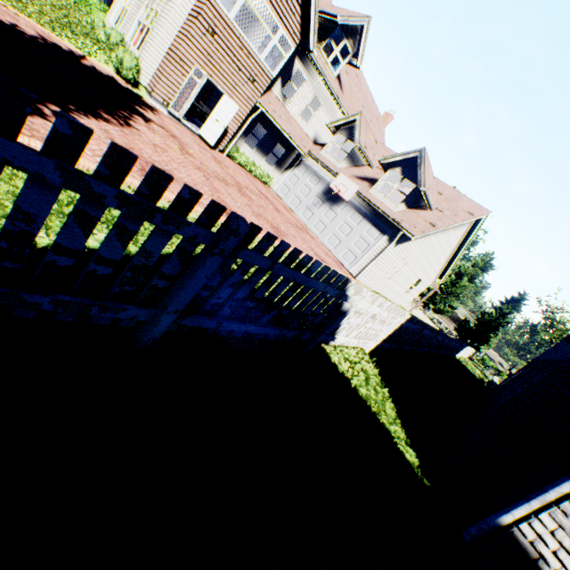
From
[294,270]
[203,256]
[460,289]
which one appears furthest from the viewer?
[460,289]

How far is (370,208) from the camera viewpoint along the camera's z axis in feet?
51.9

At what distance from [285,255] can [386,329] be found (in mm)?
3661

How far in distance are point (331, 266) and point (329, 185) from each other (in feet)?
22.9

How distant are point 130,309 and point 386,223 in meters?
14.9

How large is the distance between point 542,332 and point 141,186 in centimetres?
6868

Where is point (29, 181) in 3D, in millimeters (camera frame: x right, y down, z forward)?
(-1157, -470, 1292)

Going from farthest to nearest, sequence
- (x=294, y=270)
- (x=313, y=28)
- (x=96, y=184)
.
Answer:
(x=313, y=28) > (x=294, y=270) > (x=96, y=184)

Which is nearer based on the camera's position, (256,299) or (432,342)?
(256,299)

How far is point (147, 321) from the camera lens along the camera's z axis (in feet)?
7.40

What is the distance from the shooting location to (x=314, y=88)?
1722cm

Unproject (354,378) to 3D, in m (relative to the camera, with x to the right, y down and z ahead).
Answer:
(1.28, 1.71, 5.23)

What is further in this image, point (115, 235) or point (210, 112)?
point (210, 112)

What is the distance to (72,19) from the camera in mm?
12820

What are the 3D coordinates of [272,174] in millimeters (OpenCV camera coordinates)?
(-905, -7769, 19969)

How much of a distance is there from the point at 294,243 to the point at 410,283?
12352 millimetres

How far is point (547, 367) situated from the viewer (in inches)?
452

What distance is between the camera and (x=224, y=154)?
16094 millimetres

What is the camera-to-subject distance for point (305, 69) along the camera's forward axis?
16.2m

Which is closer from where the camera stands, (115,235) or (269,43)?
(115,235)

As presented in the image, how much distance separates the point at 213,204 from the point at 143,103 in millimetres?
13193

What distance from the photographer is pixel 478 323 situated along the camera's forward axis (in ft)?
144

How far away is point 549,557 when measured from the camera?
288 centimetres
